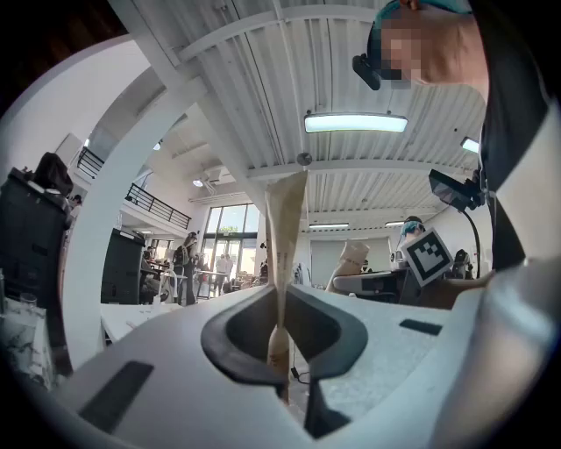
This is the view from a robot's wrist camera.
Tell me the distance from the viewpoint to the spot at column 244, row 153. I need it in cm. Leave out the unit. 188.3
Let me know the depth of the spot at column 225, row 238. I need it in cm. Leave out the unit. 627.2
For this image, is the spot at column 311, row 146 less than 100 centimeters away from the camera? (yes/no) no
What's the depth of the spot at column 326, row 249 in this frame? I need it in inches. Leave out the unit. 193.9
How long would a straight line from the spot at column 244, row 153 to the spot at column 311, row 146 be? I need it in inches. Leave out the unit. 40.7
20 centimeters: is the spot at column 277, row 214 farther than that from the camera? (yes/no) no
